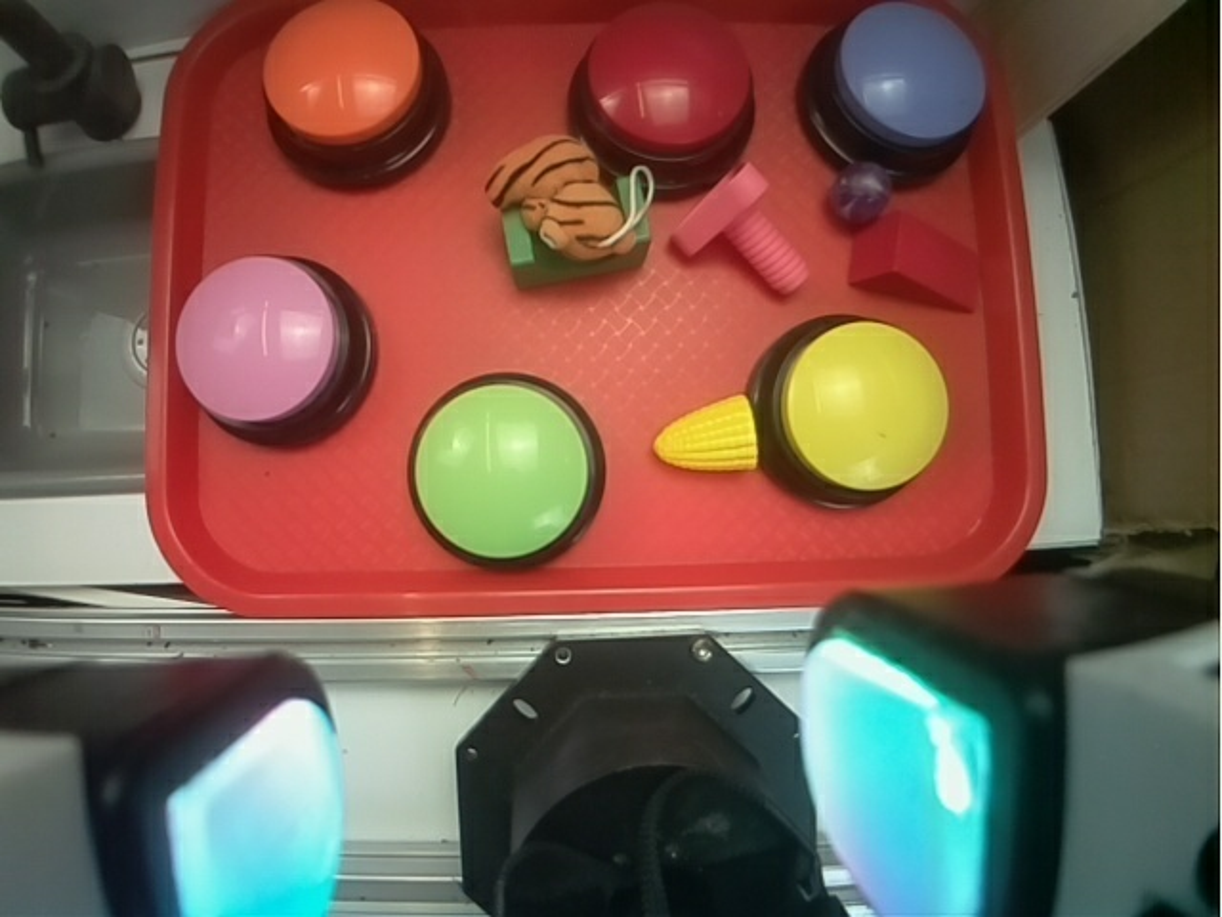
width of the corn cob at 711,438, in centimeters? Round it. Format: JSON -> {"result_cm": 3}
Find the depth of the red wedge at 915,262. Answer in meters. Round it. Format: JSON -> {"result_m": 0.28}
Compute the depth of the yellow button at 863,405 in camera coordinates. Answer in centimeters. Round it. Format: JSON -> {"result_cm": 26}
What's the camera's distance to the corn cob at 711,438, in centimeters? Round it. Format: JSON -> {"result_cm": 27}
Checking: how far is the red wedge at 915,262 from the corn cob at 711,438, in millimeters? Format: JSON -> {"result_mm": 128}
